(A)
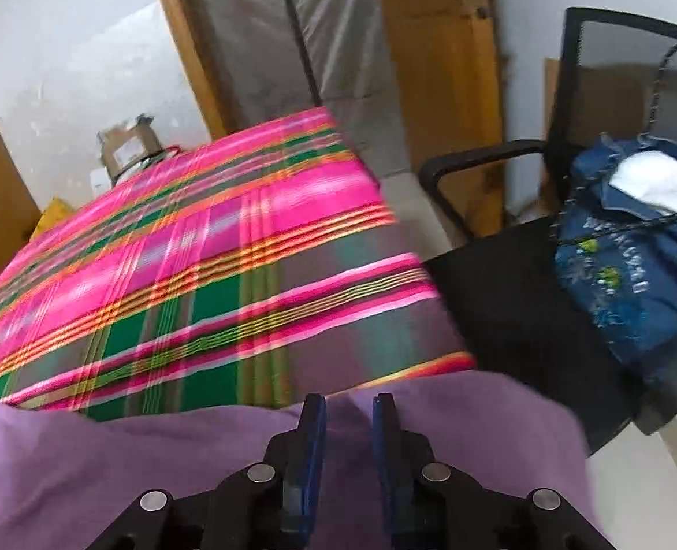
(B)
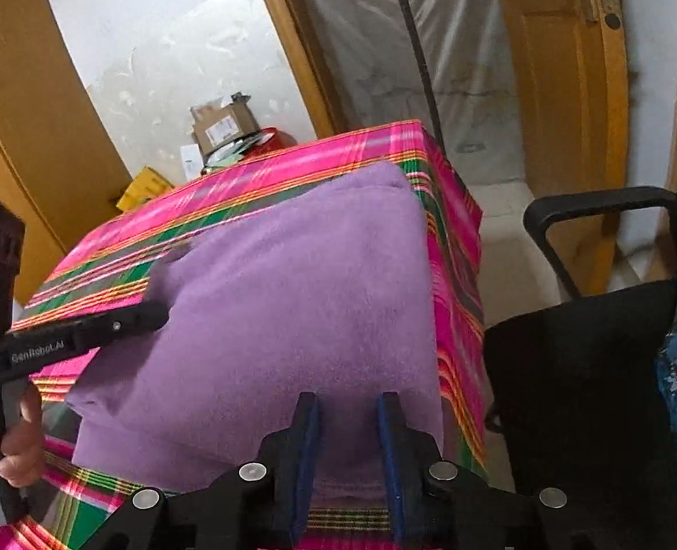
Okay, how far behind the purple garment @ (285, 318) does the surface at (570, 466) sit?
about 161 mm
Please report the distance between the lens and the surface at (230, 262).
about 203 mm
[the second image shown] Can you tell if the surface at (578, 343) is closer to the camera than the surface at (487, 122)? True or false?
true
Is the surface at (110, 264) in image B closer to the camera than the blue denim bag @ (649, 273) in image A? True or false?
false
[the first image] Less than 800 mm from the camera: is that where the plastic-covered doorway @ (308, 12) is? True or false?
false
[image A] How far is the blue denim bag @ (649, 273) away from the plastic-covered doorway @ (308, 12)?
about 1595 mm
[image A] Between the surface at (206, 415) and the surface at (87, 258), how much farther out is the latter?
about 217 mm
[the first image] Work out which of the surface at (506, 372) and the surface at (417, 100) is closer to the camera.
the surface at (506, 372)
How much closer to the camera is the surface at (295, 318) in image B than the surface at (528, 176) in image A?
846 mm
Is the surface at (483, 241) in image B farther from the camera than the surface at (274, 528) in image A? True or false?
true
